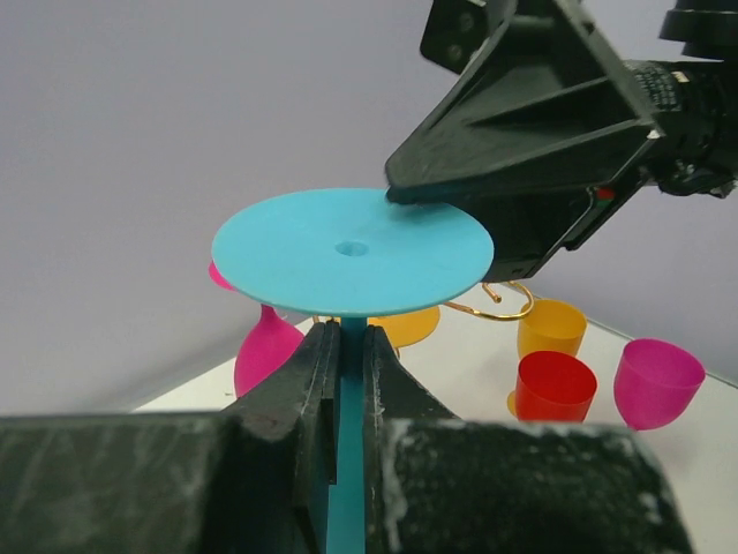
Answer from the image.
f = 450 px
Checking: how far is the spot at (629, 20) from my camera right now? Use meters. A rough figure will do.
0.69 m, roughly.
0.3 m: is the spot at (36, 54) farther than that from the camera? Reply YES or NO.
YES
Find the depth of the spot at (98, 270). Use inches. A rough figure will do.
The spot at (98, 270) sits about 23 in away.
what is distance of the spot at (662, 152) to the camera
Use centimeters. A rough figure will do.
It's 19 cm away.
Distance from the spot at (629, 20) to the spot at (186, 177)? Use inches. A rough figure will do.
Looks like 28 in.
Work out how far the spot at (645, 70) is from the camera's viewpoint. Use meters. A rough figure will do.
Roughly 0.19 m from the viewpoint.
